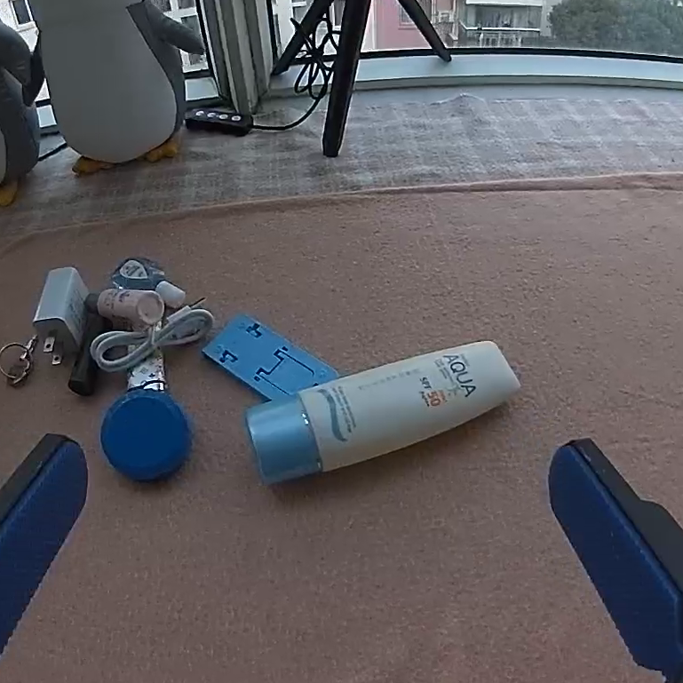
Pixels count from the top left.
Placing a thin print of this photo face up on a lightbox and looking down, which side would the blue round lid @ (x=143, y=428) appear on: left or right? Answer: left
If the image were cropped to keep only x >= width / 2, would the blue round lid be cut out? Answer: yes
